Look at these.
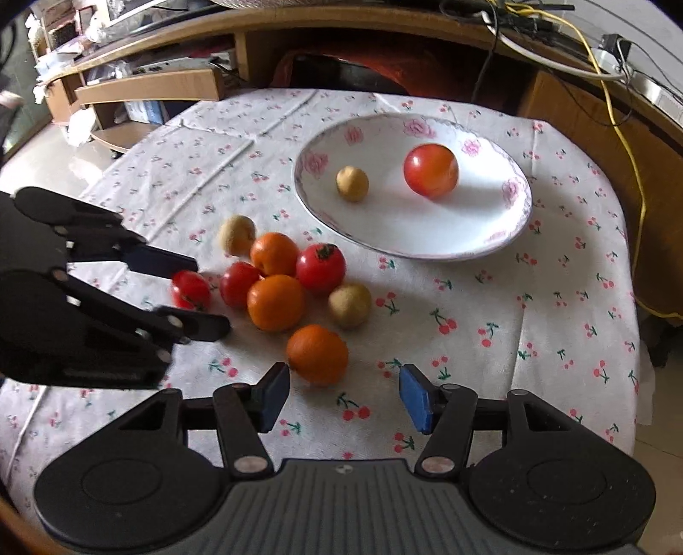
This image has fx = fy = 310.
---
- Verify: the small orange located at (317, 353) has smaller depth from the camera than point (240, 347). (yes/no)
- Yes
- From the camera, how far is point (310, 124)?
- Around 32.1 cm
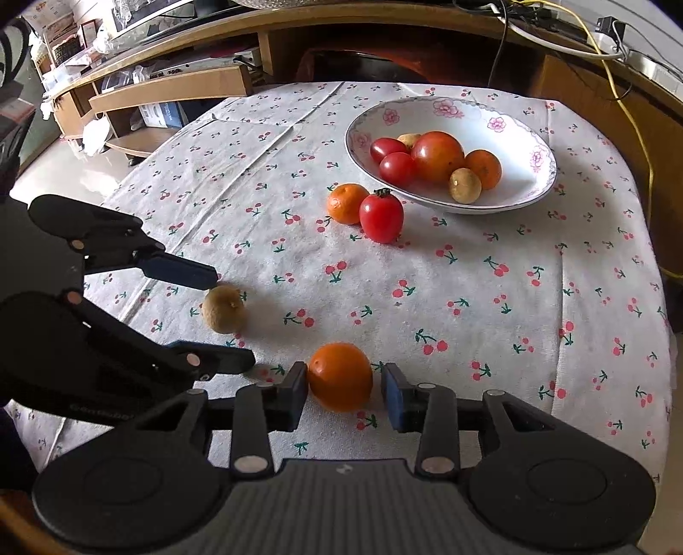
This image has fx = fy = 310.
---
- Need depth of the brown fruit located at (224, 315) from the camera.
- Around 17.8 cm
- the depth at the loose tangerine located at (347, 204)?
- Around 21.4 cm
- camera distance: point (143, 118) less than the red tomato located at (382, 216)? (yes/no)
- No
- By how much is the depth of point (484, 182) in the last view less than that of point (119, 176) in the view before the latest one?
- 7.6 cm
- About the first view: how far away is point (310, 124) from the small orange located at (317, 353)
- Around 28.0 cm
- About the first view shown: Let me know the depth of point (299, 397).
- Around 16.6 cm
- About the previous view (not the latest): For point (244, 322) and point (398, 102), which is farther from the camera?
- Point (398, 102)
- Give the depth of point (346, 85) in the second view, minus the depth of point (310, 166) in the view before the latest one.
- 14.5 cm
